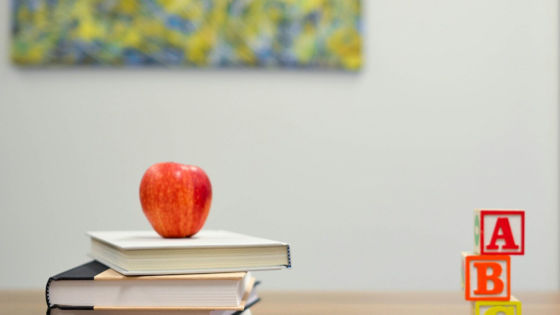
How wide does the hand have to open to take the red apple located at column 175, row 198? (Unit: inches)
3.2

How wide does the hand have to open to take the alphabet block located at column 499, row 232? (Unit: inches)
1.8

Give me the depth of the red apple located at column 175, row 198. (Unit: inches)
34.7

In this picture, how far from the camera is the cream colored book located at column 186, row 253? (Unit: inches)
30.8

